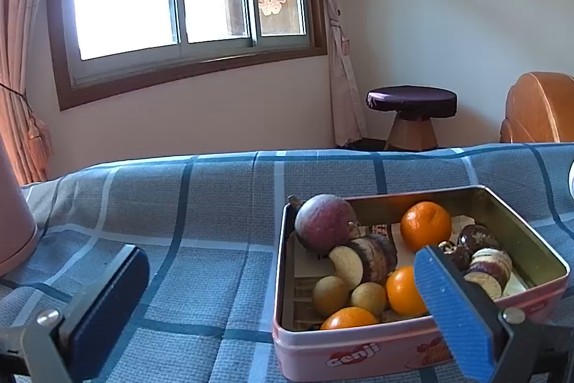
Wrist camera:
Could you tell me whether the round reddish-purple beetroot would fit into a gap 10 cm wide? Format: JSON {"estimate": true}
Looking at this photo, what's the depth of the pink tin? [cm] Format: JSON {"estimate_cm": 14}
